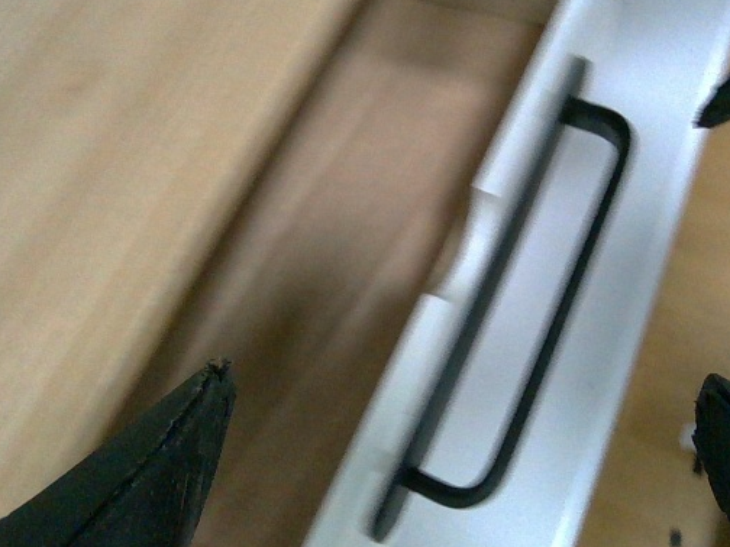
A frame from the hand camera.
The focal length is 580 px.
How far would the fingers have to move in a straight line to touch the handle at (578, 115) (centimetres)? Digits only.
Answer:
17.8
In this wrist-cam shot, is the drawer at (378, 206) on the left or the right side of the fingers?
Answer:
left
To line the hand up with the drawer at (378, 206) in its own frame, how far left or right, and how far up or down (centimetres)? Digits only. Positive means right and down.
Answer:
[-2.1, 6.1]
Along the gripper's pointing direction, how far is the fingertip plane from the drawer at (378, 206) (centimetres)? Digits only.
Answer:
19.1
